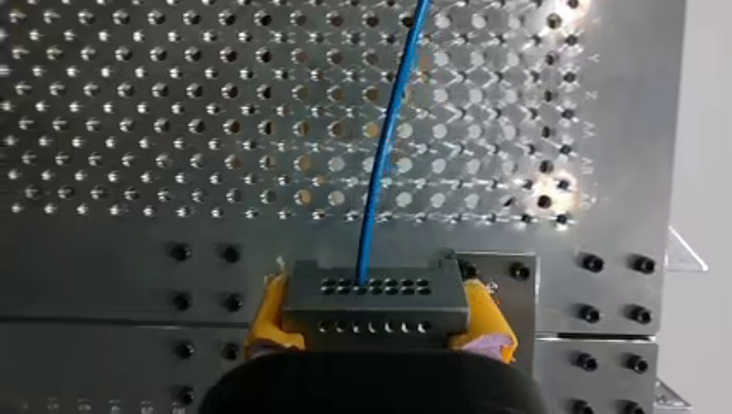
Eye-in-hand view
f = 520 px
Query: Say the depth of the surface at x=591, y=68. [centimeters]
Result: 28.9 cm
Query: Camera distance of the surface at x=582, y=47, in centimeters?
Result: 28.7 cm
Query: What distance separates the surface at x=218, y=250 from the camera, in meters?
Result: 0.310 m
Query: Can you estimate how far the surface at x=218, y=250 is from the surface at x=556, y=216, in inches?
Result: 7.9 in
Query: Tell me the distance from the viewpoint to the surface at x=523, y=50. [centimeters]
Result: 28.9 cm
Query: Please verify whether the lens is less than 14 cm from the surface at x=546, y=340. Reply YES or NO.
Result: NO
